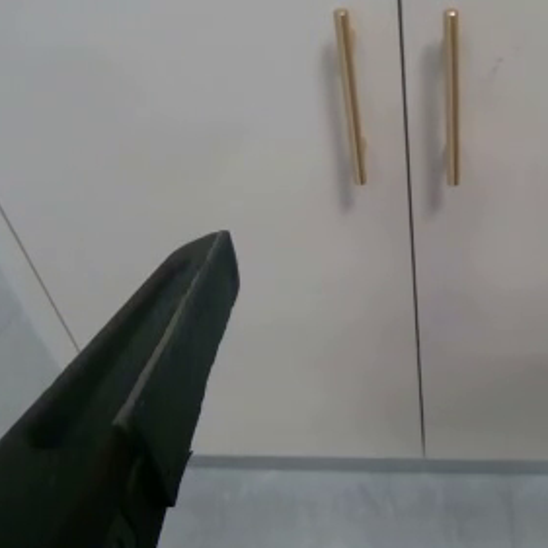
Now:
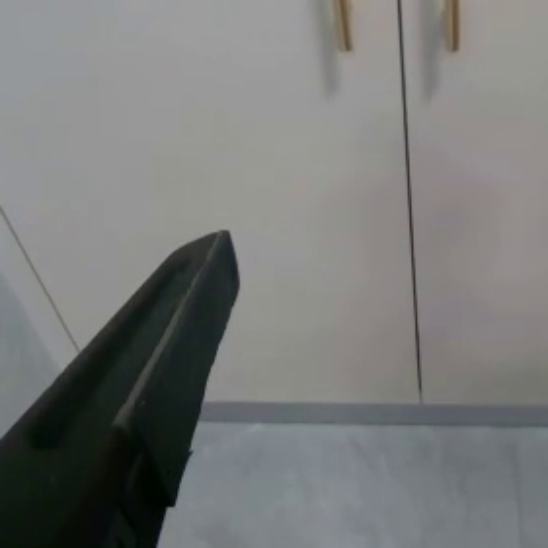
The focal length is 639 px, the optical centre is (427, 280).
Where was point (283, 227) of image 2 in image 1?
[301, 313]
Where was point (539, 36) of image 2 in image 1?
[529, 166]
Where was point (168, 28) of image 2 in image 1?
[204, 158]
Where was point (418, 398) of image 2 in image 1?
[420, 453]
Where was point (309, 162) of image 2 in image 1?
[325, 263]
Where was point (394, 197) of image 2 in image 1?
[401, 291]
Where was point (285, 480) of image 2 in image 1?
[299, 525]
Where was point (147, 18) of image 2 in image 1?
[186, 151]
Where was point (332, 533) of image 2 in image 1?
out of view
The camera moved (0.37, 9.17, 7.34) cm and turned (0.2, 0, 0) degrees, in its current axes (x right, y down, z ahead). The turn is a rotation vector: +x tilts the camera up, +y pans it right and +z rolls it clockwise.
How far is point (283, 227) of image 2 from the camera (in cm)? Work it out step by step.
In image 1: (301, 313)
Lens distortion: small
Without the rotation = (301, 313) rotated by (-0.2, 0, 0) degrees = (301, 315)
Parallax in y = 315 - 227 = 88 px
Pixels from centre = 315 - 280 = 35 px
Depth = (focal length · move down - pixels from centre · move ahead) / parallax = (639 · 9.17 - 35 · 7.34) / 88 = (5859.63 - 256.9) / 88 = 5602.73 / 88 = 63.7 cm
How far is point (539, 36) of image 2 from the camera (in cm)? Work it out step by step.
In image 1: (529, 166)
Lens distortion: small
Without the rotation = (529, 166) rotated by (-0.2, 0, 0) degrees = (529, 168)
Parallax in y = 168 - 36 = 132 px
Pixels from centre = 168 - 280 = -112 px
Depth = (focal length · move down - pixels from centre · move ahead) / parallax = (639 · 9.17 - (-112) · 7.34) / 132 = (5859.63 - (-822.08)) / 132 = 6681.71 / 132 = 50.6 cm
